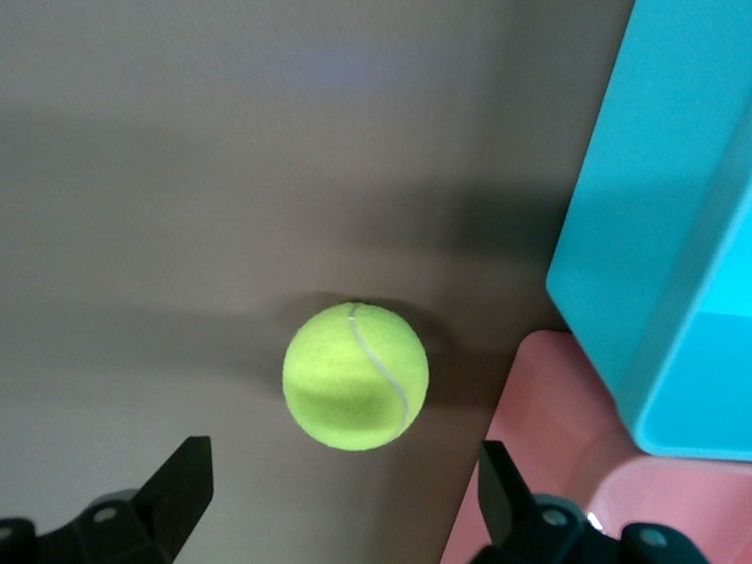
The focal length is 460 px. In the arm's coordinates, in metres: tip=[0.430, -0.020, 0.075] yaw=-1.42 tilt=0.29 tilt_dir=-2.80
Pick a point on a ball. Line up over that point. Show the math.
Ball: at (356, 363)
Where the gripper would land: (348, 405)
Gap right in the image ≈ 0.005 m
Gap up in the image ≈ 0.017 m
Image right, in the arm's axes = (cos(yaw), sin(yaw)) = (cos(-1.42), sin(-1.42)) = (0.150, -0.989)
Image up, in the arm's axes = (-sin(yaw), cos(yaw)) = (0.989, 0.150)
Move = gap right · image right + gap up · image up = 0.005 · (0.150, -0.989) + 0.017 · (0.989, 0.150) = (0.018, -0.002) m
Goal = tip + move = (0.430, -0.020) + (0.018, -0.002) = (0.448, -0.022) m
Distance to move = √(0.018² + (-0.002)²) = 0.018 m
Already lined up (within 0.02 m)? 0.018 < 0.02, so yes
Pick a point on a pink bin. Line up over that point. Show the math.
Pink bin: at (568, 441)
Where the gripper would land: (348, 405)
Gap right in the image ≈ 0.085 m
Gap up in the image ≈ -0.006 m
Image right, in the arm's axes = (cos(yaw), sin(yaw)) = (cos(-1.42), sin(-1.42)) = (0.150, -0.989)
Image up, in the arm's axes = (-sin(yaw), cos(yaw)) = (0.989, 0.150)
Move = gap right · image right + gap up · image up = 0.085 · (0.150, -0.989) + (-0.006) · (0.989, 0.150) = (0.007, -0.085) m
Goal = tip + move = (0.430, -0.020) + (0.007, -0.085) = (0.437, -0.105) m
Distance to move = √(0.007² + (-0.085)²) = 0.085 m
Already lined up (within 0.02 m)? 0.085 ≥ 0.02, so no
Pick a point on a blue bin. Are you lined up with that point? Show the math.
Blue bin: at (649, 282)
Where the gripper would land: (348, 405)
Gap right in the image ≈ 0.097 m
Gap up in the image ≈ 0.062 m
Image right, in the arm's axes = (cos(yaw), sin(yaw)) = (cos(-1.42), sin(-1.42)) = (0.150, -0.989)
Image up, in the arm's axes = (-sin(yaw), cos(yaw)) = (0.989, 0.150)
Move = gap right · image right + gap up · image up = 0.097 · (0.150, -0.989) + 0.062 · (0.989, 0.150) = (0.076, -0.087) m
Goal = tip + move = (0.430, -0.020) + (0.076, -0.087) = (0.506, -0.107) m
Distance to move = √(0.076² + (-0.087)²) = 0.116 m
Lined up (within 0.02 m)? 0.116 ≥ 0.02, so no
